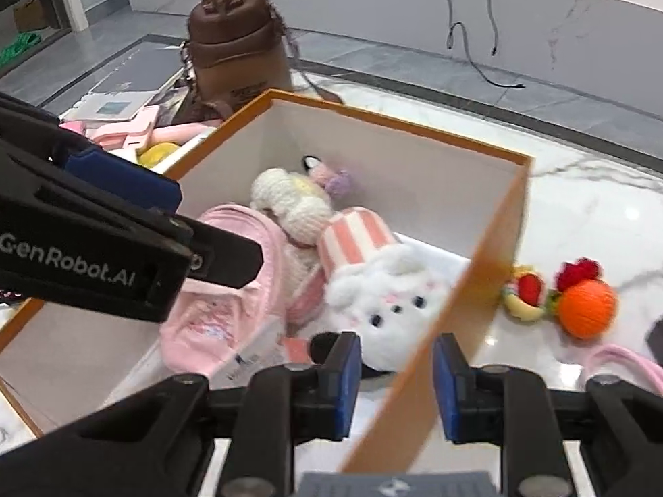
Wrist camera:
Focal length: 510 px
> Grasp planning: width of the orange knitted fruit?
[A] 0.04 m
[B] 0.07 m
A
> What distance separates the orange knitted fruit from the camera?
[A] 0.19 m
[B] 0.12 m
[C] 0.32 m
[D] 0.07 m
C
